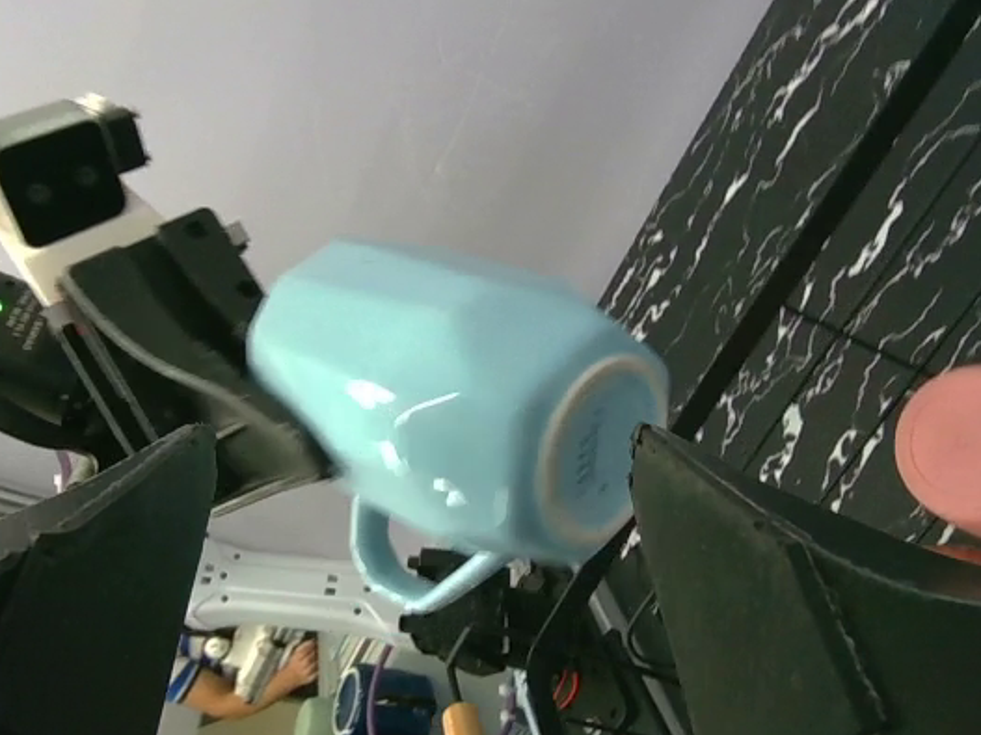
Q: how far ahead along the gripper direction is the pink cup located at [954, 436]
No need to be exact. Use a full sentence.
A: The forward offset of the pink cup located at [954, 436] from the gripper's fingertips along the gripper's pointing direction is 5 centimeters.
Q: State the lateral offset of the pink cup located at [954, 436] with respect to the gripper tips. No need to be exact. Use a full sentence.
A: The left/right gap between the gripper fingers and the pink cup located at [954, 436] measures 18 centimeters to the right.
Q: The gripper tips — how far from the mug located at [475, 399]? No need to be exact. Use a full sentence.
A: The gap from the gripper tips to the mug located at [475, 399] is around 2 centimeters.
